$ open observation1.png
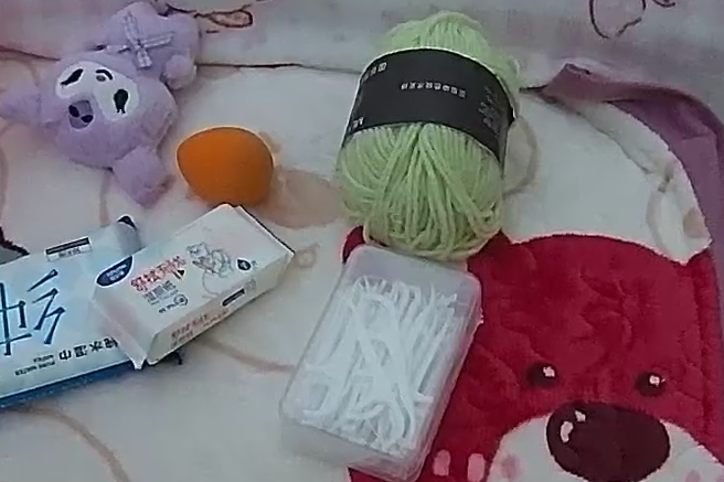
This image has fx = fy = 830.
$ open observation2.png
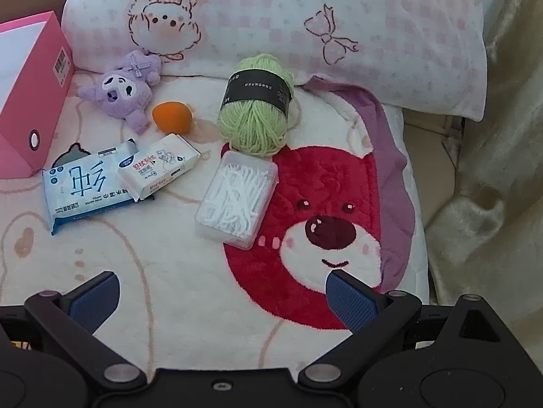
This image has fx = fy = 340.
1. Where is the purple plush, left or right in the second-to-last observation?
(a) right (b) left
(b)
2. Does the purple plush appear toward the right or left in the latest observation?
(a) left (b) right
(a)
